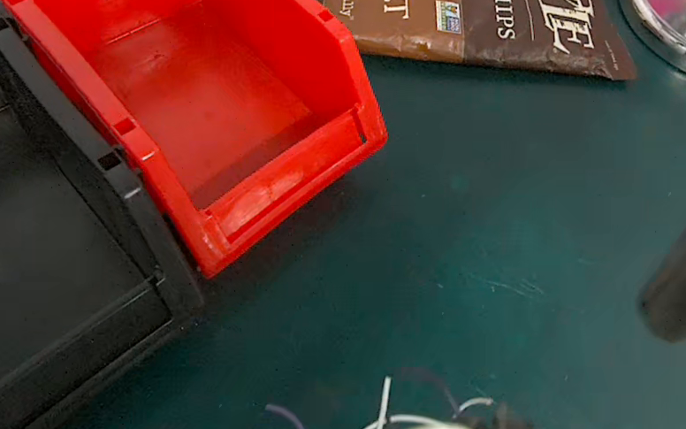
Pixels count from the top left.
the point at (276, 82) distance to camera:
393 mm
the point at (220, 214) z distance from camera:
306 mm
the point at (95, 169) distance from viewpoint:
280 mm
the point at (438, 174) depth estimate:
377 mm
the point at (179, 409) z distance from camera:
313 mm
